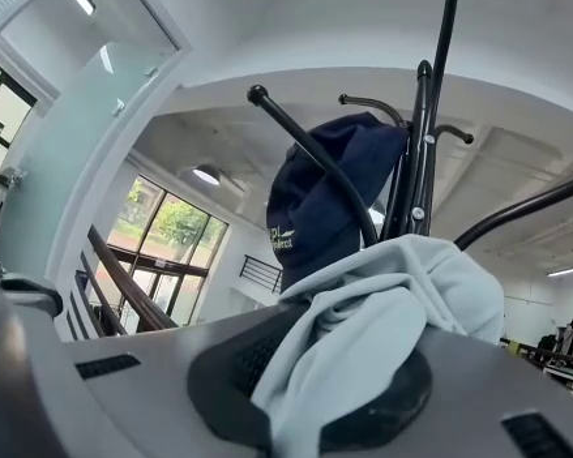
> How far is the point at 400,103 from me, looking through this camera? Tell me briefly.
64.6 cm.
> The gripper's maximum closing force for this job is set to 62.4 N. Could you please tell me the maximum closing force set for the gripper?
62.4 N
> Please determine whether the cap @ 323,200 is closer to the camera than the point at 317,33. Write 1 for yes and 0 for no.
1
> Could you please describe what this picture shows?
A wide-angle indoor view shows a dark blue fabric item with yellowish lettering by a black rack with curved arms, a pale cloth draped over a dark part in front, and large windows with greenery outside.
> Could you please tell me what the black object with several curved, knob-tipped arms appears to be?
A coat rack
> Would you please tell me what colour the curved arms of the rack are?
Black
